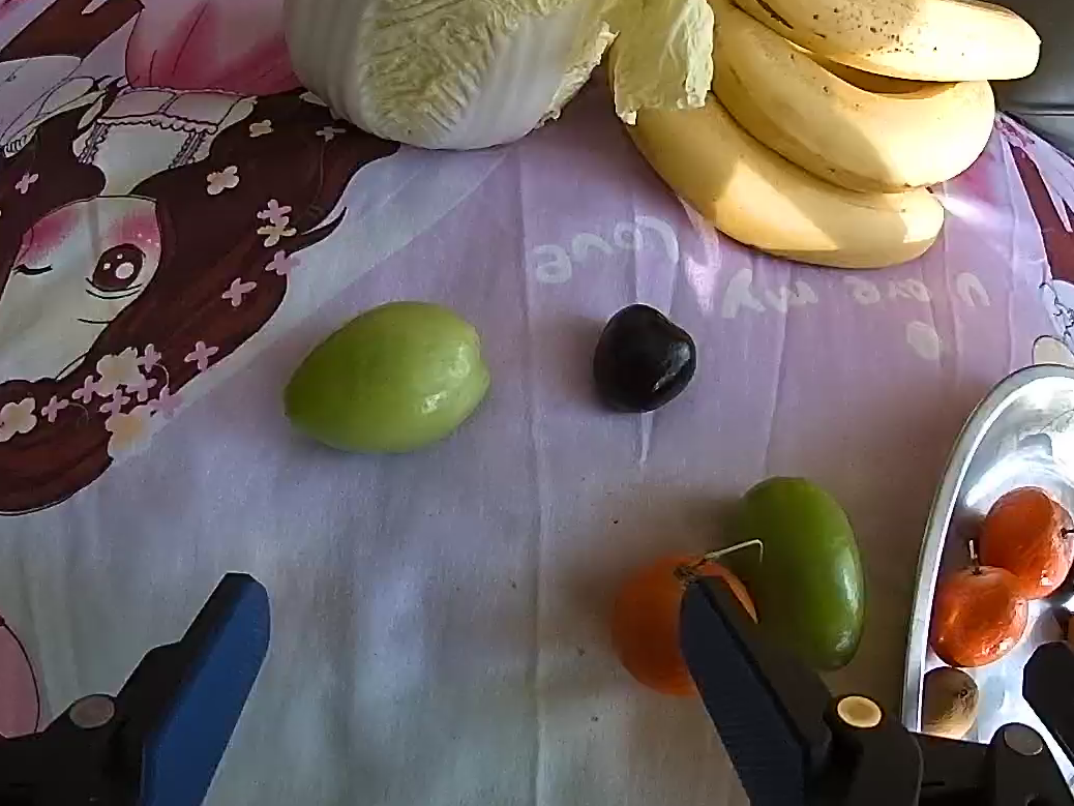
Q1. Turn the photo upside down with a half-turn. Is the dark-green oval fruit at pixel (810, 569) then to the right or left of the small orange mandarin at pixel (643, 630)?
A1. left

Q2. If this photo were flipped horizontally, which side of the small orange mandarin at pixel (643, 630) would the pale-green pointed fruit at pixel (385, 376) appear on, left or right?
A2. right

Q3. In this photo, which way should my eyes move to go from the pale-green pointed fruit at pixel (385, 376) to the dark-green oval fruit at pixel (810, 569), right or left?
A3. right

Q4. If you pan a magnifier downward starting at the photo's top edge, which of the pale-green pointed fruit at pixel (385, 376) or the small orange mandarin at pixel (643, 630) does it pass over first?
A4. the pale-green pointed fruit

